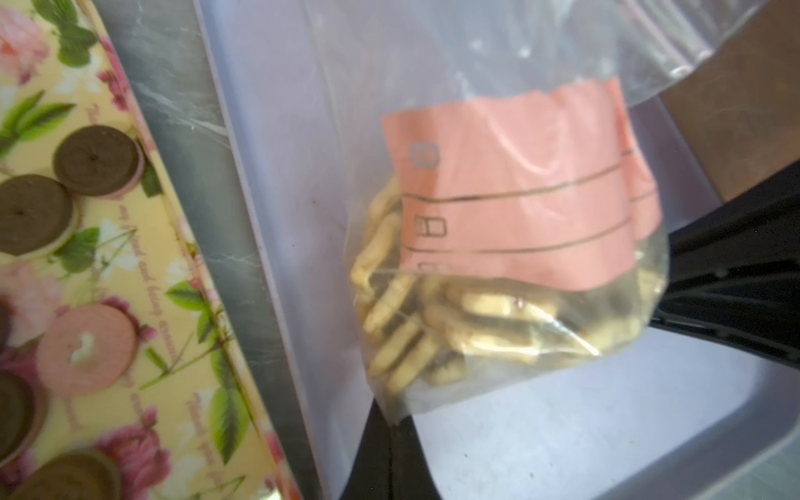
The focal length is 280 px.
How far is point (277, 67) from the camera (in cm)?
14.6
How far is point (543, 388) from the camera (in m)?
0.127
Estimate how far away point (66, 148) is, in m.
0.117
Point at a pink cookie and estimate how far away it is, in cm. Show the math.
Location: (87, 344)
Edge pixels: (79, 307), (92, 393)
Span in pixels = √((92 - 79)² + (393 - 307)²) = 87 px
Real span ≈ 3.1 cm
Depth = focal length × real span / span in pixels = 280 × 3.1 / 87 = 10.0 cm
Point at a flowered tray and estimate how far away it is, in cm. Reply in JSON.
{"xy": [179, 421], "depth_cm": 10.9}
